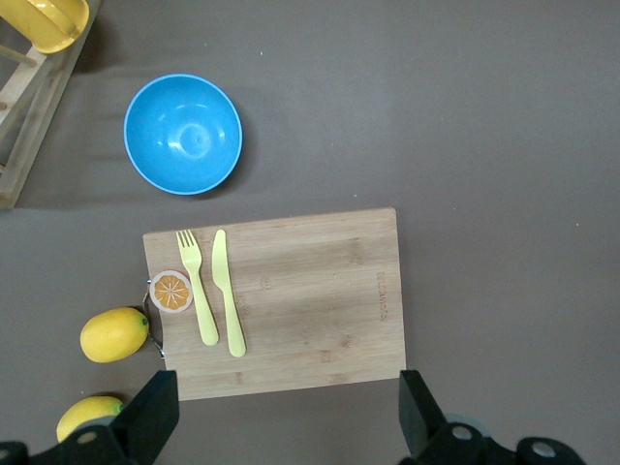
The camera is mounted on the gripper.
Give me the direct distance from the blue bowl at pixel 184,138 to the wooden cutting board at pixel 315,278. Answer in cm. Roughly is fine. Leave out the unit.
24

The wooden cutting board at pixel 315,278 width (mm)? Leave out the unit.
322

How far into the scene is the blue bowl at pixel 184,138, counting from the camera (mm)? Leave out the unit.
465

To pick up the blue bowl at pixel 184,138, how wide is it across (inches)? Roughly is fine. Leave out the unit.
5

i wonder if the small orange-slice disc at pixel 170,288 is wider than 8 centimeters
nope

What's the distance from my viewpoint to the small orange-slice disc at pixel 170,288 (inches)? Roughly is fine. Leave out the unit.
19

